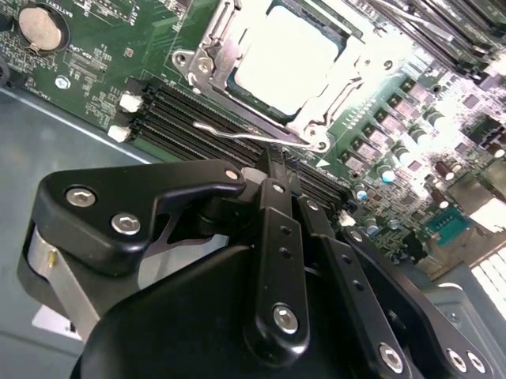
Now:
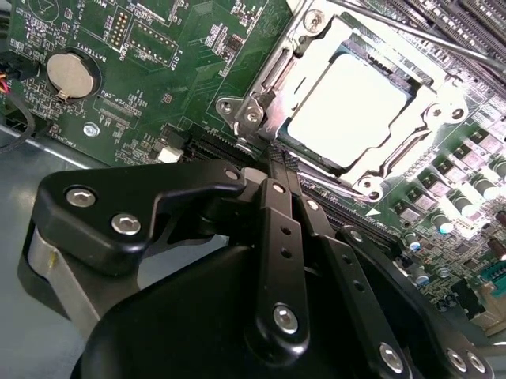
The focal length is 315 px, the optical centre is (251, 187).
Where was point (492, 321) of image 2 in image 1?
[436, 267]
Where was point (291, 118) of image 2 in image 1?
[237, 68]
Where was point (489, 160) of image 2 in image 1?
[422, 111]
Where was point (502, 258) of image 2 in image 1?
[441, 206]
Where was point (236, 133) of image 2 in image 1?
[191, 84]
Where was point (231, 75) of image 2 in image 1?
[183, 29]
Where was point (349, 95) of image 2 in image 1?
[286, 45]
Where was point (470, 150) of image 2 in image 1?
[401, 99]
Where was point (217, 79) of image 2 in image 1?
[172, 33]
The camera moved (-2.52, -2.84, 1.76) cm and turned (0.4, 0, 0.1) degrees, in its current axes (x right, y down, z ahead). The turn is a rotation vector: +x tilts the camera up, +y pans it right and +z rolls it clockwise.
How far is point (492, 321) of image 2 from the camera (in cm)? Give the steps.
Match in image 1: (436, 267)
Lens distortion: small
Without the rotation = (436, 267) rotated by (-0.4, 0, -0.1) degrees = (436, 269)
Shift in x = 436 - 492 = -56 px
Pixels from centre = 436 - 251 = 185 px
Depth = (focal length * move right - pixels from centre * move ahead) / shift = (315 * (-2.52) - 185 * 1.76) / (-56) = (-793.8 - 325.6) / (-56) = -1119.4 / (-56) = 20.0 cm
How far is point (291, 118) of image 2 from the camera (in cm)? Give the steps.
Match in image 1: (237, 68)
Lens distortion: small
Without the rotation = (237, 68) rotated by (-0.4, 0, -0.1) degrees = (237, 71)
Shift in x = 237 - 291 = -54 px
Pixels from centre = 237 - 251 = -14 px
Depth = (focal length * move right - pixels from centre * move ahead) / shift = (315 * (-2.52) - (-14) * 1.76) / (-54) = (-793.8 - (-24.64)) / (-54) = -769.16 / (-54) = 14.2 cm
